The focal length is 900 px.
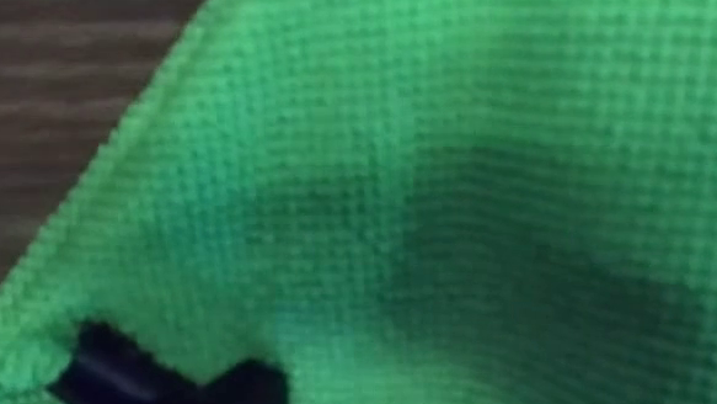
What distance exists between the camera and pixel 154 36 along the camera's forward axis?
0.126m

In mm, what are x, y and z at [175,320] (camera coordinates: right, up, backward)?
(-27, -17, -129)

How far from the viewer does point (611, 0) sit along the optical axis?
0.100 m

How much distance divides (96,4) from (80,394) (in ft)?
0.179

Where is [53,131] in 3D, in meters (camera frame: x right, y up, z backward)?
(-0.045, 0.010, -0.130)

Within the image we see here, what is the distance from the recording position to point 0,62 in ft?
0.421

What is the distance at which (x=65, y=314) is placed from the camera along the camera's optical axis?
0.418ft

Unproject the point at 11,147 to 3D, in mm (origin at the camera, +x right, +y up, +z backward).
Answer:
(-51, 8, -131)

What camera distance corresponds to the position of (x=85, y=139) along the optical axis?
130mm

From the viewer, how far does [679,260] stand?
101 mm

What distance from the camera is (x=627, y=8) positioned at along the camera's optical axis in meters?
0.100

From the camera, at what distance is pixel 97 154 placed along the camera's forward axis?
12.7 centimetres

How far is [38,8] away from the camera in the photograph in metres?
0.126
